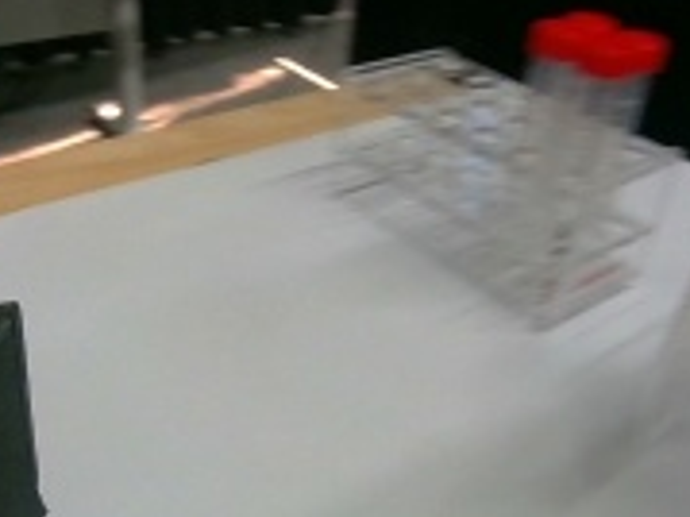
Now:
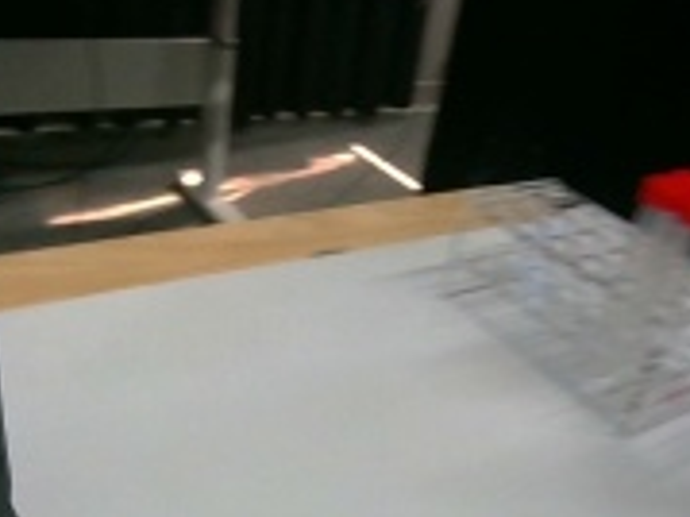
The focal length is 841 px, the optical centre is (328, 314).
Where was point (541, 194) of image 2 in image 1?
[431, 67]
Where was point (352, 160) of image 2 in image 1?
[280, 74]
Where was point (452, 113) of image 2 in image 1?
[367, 10]
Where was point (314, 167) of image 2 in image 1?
[239, 86]
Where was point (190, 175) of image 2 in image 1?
[108, 107]
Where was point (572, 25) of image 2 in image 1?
out of view
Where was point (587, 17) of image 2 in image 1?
out of view
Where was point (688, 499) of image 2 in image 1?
[614, 393]
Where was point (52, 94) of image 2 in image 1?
out of view
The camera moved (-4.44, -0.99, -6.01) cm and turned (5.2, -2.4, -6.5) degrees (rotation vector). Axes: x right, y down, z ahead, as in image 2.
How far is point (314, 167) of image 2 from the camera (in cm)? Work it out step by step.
Same point in image 1: (239, 86)
Lens distortion: small
With the camera's turn undone = (239, 86) rotated by (-5.2, 2.4, 6.5) degrees = (297, 160)
Disparity in x = 297 - 314 = -17 px
Pixels from centre = 297 - 328 = -31 px
Depth = (focal length * move right - pixels from centre * move ahead) / disparity = (841 * (-4.44) - (-31) * (-6.01)) / (-17) = (-3734.04 - 186.31) / (-17) = -3920.35 / (-17) = 230.6 cm
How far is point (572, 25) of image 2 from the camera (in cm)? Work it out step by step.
Same point in image 1: out of view, so can't triangulate
Depth by eye: about 140.0 cm
